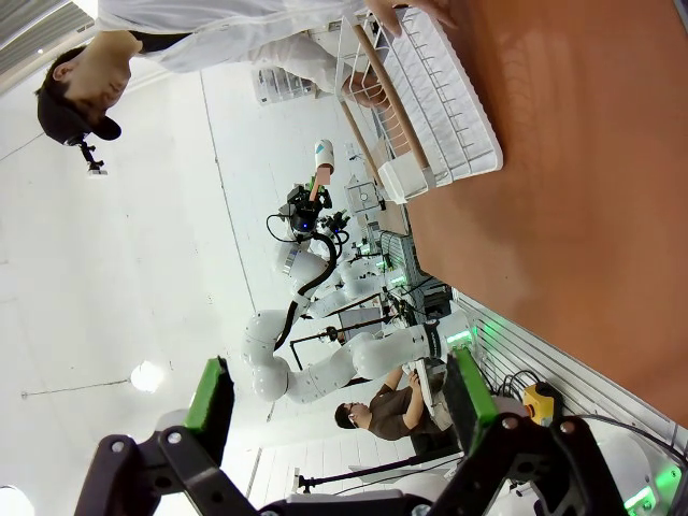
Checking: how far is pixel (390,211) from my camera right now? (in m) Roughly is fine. Approximately 2.28 metres.
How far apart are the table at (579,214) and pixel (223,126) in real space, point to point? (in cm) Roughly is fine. Approximately 366 centimetres.
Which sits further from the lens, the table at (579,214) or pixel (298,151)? Pixel (298,151).
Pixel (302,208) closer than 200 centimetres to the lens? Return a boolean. True
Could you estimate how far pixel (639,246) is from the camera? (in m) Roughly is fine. Approximately 0.30 metres.
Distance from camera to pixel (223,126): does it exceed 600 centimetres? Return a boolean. False
